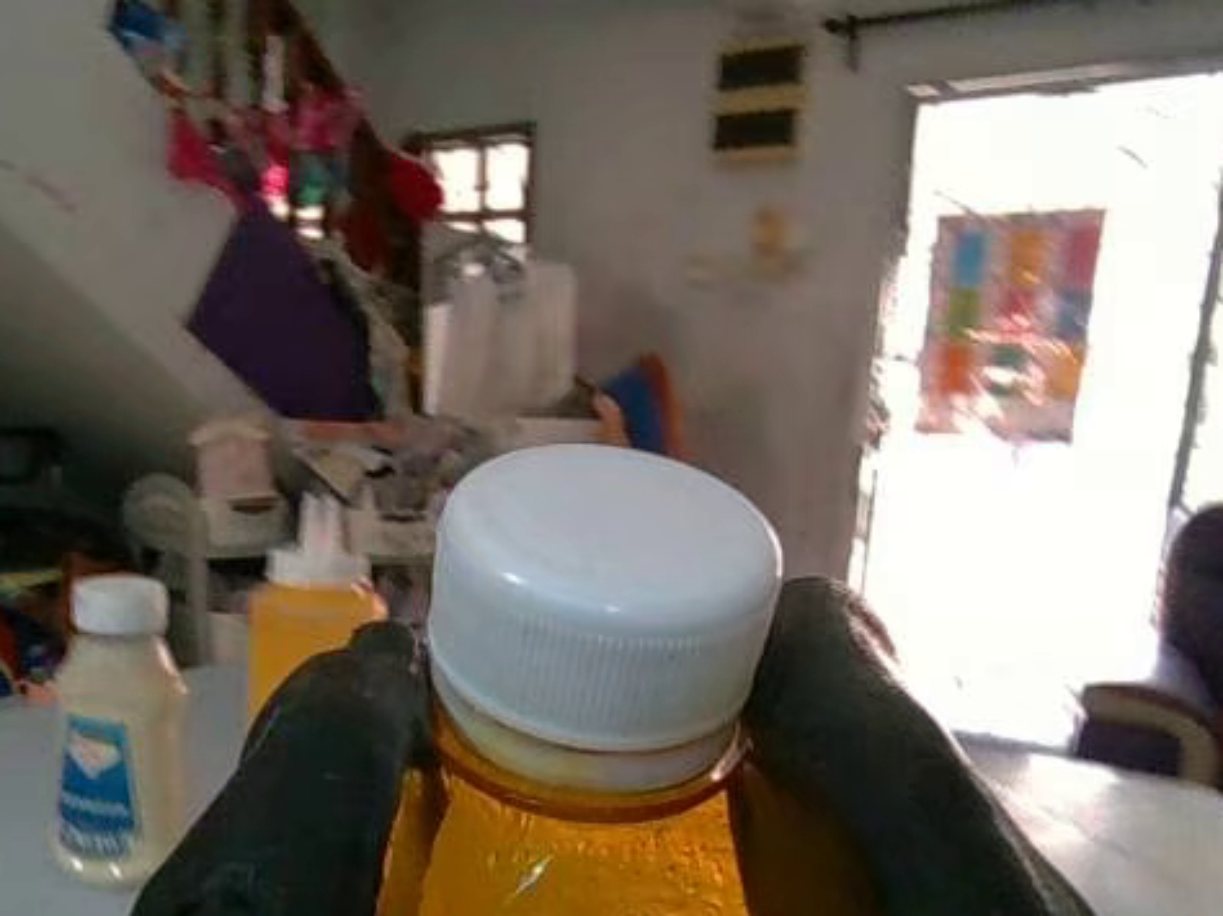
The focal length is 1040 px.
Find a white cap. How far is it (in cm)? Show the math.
Position in the image: (607, 576)
Endpoints: (435, 575), (769, 623)
Size in the image = √((769 - 435)² + (623 - 575)²) = 337 px
Physical size ≈ 2.6 cm
Distance = focal length × physical size / size in the image = 1040 × 2.6 / 337 = 8.0 cm
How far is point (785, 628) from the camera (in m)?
0.08
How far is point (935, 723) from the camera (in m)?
0.07
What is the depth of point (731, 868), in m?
0.09
